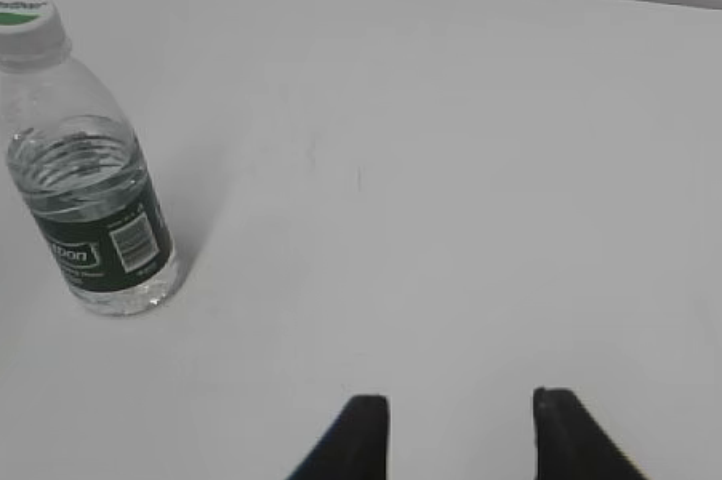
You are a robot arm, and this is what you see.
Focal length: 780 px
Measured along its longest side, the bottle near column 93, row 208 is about 0.163 metres.
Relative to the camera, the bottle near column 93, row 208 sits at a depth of 0.365 metres.
